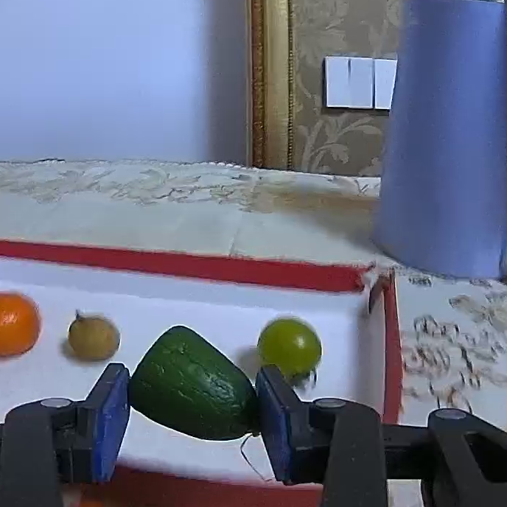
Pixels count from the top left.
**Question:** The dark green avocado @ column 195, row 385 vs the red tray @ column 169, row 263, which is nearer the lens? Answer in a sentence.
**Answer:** Of the dark green avocado @ column 195, row 385 and the red tray @ column 169, row 263, the one in front from the camera's view is the dark green avocado.

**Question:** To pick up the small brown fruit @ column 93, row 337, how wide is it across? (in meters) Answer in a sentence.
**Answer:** The width of the small brown fruit @ column 93, row 337 is 0.030 meters.

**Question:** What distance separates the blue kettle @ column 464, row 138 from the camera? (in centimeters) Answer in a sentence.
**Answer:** Measured from the camera, the blue kettle @ column 464, row 138 is 37.6 centimeters away.

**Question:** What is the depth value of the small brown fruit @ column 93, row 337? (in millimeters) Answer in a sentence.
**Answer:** In this image, the depth of the small brown fruit @ column 93, row 337 is roughly 304 millimeters.

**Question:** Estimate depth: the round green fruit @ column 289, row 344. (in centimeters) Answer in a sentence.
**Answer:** The camera sees the round green fruit @ column 289, row 344 at a depth of 28.1 centimeters.

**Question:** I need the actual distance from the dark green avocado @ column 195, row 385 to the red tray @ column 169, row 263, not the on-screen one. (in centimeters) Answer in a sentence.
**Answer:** The red tray @ column 169, row 263 lies at a distance from the dark green avocado @ column 195, row 385 of about 25.4 centimeters.

